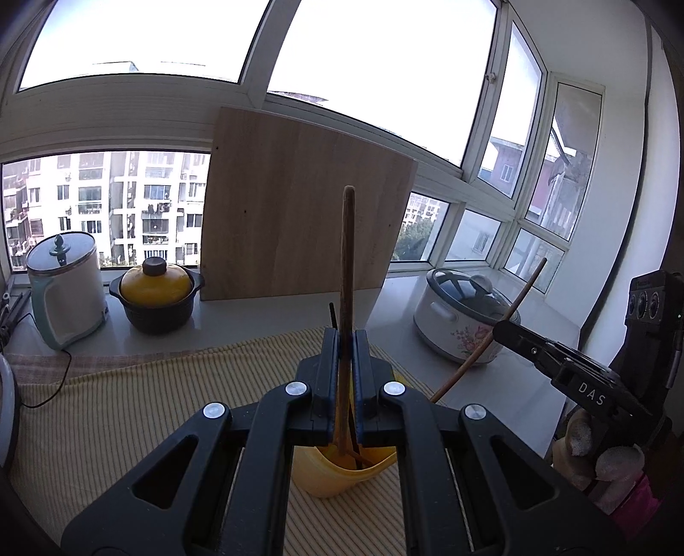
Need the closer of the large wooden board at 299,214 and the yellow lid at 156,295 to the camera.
the yellow lid
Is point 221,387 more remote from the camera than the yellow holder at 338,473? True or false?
true
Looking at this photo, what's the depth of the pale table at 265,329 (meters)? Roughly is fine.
0.52m
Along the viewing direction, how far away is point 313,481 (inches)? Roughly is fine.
8in
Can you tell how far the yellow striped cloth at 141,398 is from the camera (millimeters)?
268mm
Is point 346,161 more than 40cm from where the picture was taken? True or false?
true
